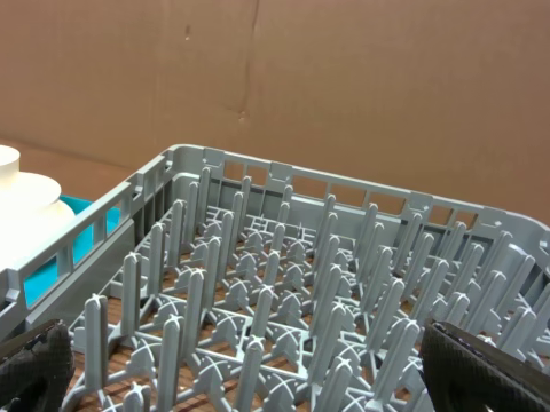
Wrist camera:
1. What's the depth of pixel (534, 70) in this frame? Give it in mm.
~496 mm
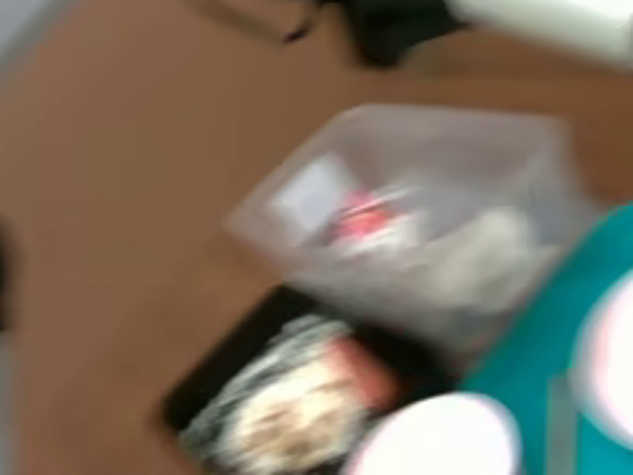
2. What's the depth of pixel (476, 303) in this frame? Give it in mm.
~643 mm
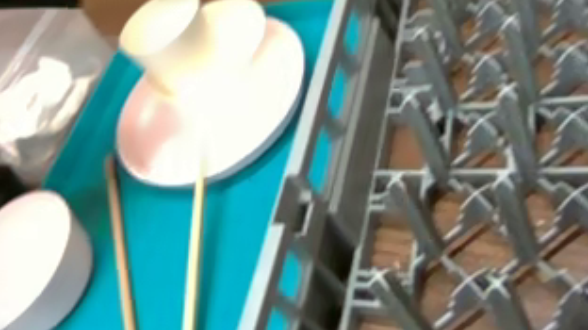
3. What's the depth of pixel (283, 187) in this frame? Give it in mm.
~331 mm
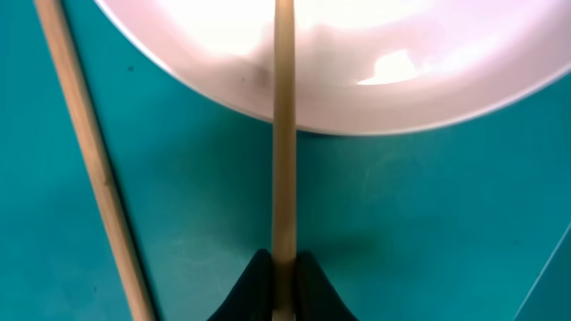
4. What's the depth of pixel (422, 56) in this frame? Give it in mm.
~98 mm
